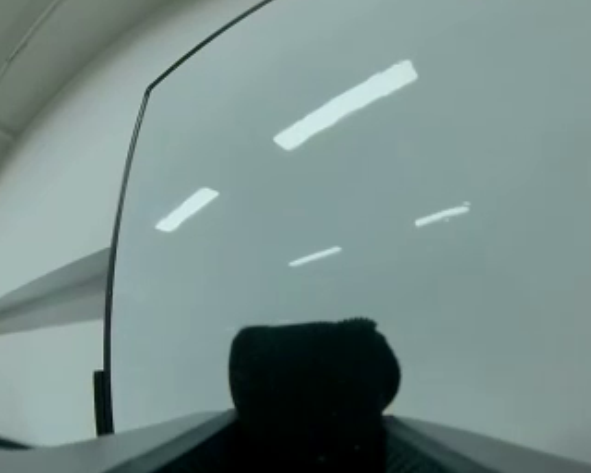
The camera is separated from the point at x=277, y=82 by 31.1cm.
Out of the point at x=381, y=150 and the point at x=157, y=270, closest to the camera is the point at x=381, y=150.
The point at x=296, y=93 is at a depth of 28.7cm.
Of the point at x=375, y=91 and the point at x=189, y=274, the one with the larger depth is the point at x=189, y=274.
